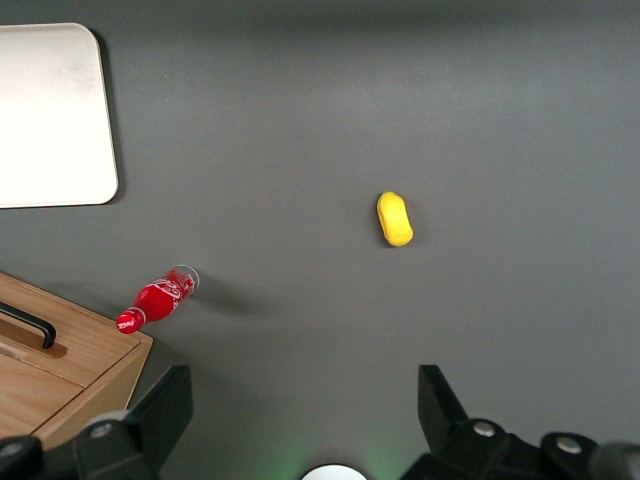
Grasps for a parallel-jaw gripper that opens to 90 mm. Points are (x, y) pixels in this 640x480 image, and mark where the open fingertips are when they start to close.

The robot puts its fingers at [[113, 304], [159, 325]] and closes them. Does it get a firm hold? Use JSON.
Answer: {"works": true}

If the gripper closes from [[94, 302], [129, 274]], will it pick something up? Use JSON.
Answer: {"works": false, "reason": "misses"}

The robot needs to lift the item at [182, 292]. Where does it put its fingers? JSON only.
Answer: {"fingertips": [[121, 292], [159, 332]]}

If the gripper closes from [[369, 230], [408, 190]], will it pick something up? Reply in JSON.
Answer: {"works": true}

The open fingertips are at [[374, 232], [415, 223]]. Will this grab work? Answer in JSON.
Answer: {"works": true}

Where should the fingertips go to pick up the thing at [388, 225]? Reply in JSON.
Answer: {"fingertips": [[373, 223], [410, 213]]}

